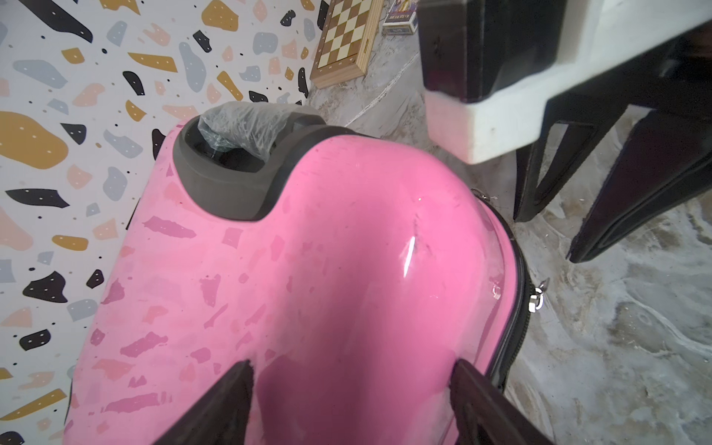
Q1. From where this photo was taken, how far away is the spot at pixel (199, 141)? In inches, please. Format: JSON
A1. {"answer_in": 6.4}

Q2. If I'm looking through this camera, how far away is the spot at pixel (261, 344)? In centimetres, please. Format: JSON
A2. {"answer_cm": 10.7}

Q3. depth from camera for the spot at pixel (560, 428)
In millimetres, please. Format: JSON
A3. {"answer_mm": 206}

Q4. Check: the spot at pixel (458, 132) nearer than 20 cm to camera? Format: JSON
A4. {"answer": true}

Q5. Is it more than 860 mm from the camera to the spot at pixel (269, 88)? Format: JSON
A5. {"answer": false}

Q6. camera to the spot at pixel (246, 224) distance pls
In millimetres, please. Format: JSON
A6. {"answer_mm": 131}

